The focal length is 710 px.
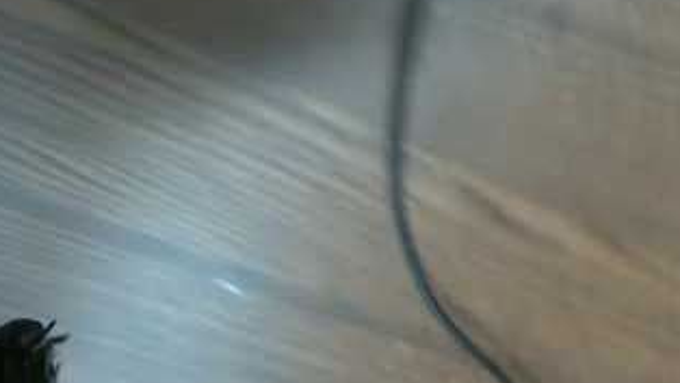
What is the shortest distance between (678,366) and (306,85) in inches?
8.95

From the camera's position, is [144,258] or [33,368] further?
[144,258]

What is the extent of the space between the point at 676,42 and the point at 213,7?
0.537 ft

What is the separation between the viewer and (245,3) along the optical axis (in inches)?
8.72

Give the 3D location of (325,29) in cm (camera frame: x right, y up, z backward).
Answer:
(-0.4, 5.3, -22.8)

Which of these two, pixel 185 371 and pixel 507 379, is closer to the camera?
pixel 185 371

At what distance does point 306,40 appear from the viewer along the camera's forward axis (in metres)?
0.230

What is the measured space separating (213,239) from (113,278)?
0.129ft

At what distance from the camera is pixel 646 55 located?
243 mm

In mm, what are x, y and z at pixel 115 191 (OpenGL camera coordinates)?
(-77, 1, -252)

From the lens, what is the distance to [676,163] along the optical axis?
26.9 cm

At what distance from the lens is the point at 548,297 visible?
297mm

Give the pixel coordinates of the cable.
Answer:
(399, 137)

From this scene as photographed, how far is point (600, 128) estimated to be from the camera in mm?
257

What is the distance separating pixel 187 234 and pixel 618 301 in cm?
18.4

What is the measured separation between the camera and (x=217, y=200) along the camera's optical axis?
257 mm

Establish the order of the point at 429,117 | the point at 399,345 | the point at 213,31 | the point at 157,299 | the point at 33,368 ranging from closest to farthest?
the point at 33,368
the point at 213,31
the point at 429,117
the point at 157,299
the point at 399,345

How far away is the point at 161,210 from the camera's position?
257 mm
